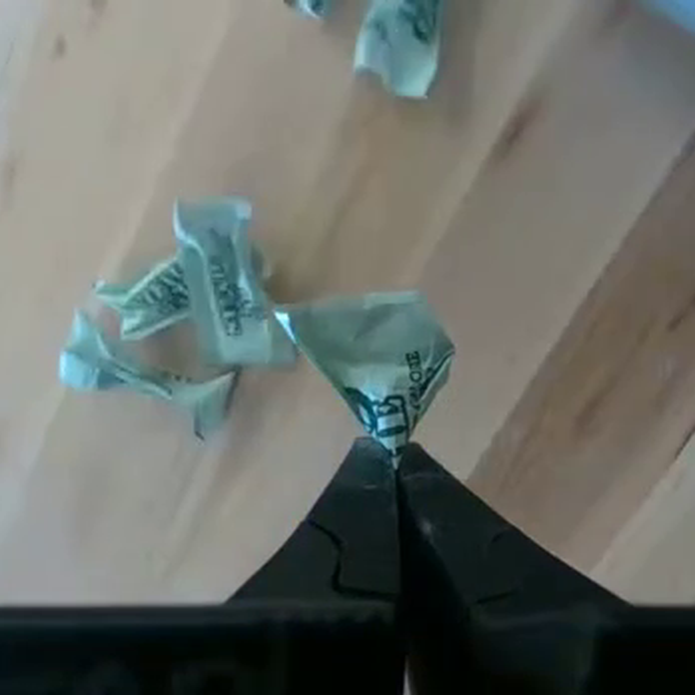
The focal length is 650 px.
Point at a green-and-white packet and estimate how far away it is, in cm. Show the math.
Location: (98, 368)
Edge pixels: (67, 347), (226, 407)
Span in the image = √((226 - 67)² + (407 - 347)²) = 170 px
Physical span ≈ 5.4 cm
Distance = focal length · physical span / span in the image = 650 · 5.4 / 170 = 20.6 cm
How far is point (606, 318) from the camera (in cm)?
17.8
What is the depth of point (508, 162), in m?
0.181
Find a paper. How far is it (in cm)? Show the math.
Location: (396, 52)
Edge pixels: (356, 48), (438, 48)
Span in the image = 438 - 356 = 82 px
Physical span ≈ 2.3 cm
Distance = focal length · physical span / span in the image = 650 · 2.3 / 82 = 18.2 cm
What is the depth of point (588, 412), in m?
0.183
